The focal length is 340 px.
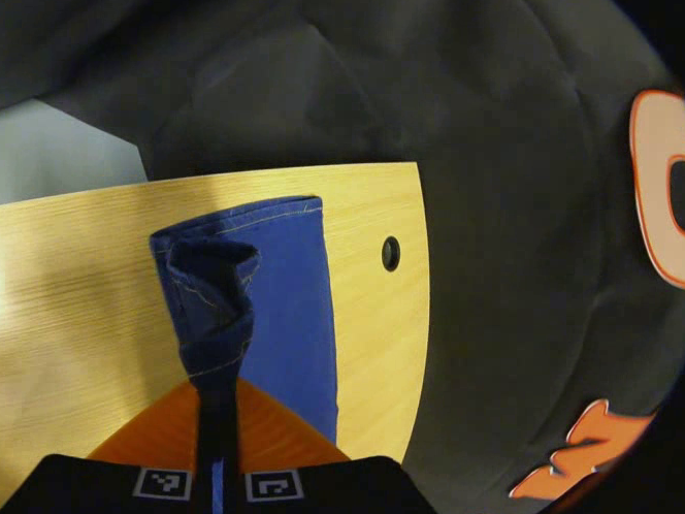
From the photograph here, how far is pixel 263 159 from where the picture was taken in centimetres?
76.1

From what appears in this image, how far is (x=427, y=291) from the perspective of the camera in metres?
0.651

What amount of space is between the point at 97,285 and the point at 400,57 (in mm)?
556

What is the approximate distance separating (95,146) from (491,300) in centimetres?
120.0

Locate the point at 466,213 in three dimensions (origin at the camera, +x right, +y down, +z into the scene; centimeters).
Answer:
(21.3, -7.5, 52.2)

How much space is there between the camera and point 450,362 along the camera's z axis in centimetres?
62.4

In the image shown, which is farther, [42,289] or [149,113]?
[149,113]

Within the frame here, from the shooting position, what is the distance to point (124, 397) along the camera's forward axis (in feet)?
0.713

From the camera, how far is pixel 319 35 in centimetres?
47.1

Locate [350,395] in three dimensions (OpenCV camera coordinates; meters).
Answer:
(0.029, 0.247, 0.490)

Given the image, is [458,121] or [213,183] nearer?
[213,183]

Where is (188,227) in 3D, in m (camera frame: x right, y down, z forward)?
(-0.127, -0.028, 0.251)

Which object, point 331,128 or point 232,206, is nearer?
point 232,206

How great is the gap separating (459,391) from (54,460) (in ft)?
2.294

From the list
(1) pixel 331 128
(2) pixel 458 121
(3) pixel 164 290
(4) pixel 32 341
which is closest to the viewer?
(4) pixel 32 341

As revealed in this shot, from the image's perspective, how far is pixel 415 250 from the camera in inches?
23.37

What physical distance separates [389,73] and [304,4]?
201 mm

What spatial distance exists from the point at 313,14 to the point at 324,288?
0.514m

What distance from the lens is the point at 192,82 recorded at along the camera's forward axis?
624 mm

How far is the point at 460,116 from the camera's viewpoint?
45.5 centimetres

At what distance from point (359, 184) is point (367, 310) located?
8.04 inches

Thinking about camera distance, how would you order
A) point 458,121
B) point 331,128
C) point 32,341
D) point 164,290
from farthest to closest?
1. point 331,128
2. point 458,121
3. point 164,290
4. point 32,341

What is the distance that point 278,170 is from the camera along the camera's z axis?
0.335 meters
